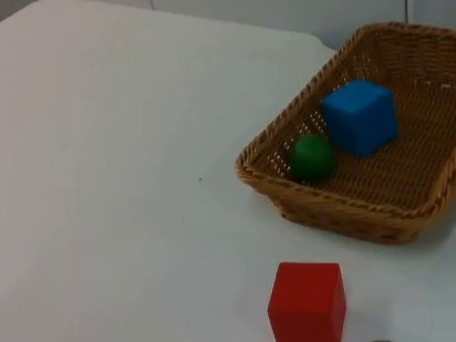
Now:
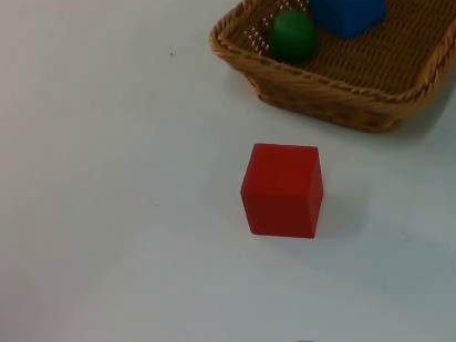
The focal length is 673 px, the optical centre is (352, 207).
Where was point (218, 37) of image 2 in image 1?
[243, 164]
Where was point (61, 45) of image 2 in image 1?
[98, 176]
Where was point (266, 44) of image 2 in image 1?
[287, 166]
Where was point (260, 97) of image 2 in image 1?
[283, 216]
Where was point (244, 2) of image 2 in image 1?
[266, 130]
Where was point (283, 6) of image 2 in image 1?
[303, 130]
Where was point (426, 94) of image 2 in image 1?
[440, 208]
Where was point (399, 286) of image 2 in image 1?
out of view
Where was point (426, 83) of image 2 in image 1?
[439, 198]
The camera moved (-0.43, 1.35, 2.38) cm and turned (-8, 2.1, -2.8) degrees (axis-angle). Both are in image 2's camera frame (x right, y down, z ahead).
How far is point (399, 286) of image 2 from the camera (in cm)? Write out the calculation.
In image 1: out of view, so can't triangulate
Estimated depth: about 46.1 cm
